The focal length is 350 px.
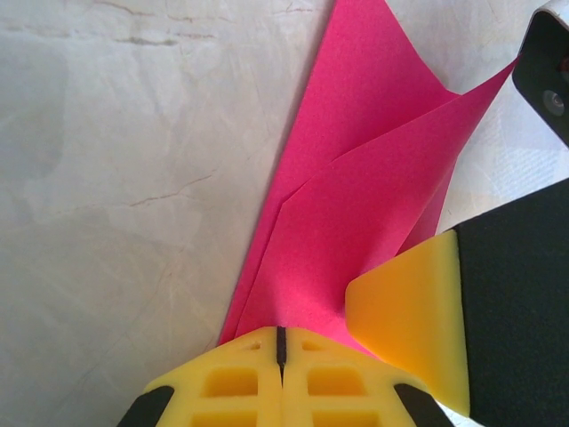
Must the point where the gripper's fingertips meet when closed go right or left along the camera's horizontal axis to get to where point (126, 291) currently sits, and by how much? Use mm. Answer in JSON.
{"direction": "left", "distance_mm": 30}

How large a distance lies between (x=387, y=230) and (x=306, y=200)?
36 millimetres

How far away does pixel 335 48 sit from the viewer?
3.36 inches

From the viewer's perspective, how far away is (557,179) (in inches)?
10.76

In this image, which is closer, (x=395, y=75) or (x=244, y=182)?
(x=244, y=182)

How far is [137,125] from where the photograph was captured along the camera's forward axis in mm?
61

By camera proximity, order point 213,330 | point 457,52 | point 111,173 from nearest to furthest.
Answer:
point 111,173
point 213,330
point 457,52

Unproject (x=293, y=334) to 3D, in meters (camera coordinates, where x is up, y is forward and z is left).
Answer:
(-0.029, 0.083, -0.003)

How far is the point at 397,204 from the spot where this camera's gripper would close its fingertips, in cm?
5.6

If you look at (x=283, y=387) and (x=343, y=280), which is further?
(x=343, y=280)

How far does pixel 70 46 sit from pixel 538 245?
0.280 ft

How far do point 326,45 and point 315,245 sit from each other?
0.164 ft

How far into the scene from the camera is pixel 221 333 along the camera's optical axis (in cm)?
8.3

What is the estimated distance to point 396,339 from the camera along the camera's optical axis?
79 millimetres

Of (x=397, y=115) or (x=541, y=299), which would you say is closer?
(x=541, y=299)

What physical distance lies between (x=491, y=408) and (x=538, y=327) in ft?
0.055

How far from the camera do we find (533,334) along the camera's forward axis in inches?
2.39

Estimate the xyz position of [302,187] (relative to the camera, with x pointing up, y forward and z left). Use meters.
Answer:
(0.007, 0.087, -0.006)

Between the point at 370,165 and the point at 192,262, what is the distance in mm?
56

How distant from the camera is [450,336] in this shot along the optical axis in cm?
6.7

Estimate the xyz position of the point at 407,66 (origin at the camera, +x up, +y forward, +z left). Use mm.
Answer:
(45, 105, -39)

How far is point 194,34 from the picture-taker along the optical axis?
0.064 m

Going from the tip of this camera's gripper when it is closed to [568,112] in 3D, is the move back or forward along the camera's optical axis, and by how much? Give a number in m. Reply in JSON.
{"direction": "forward", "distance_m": 0.028}

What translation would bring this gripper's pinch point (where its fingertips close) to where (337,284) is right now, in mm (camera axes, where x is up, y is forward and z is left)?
(15, 10, -16)

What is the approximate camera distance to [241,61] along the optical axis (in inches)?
2.80

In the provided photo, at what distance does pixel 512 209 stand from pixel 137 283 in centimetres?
7.3

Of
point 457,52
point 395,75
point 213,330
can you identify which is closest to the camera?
point 213,330
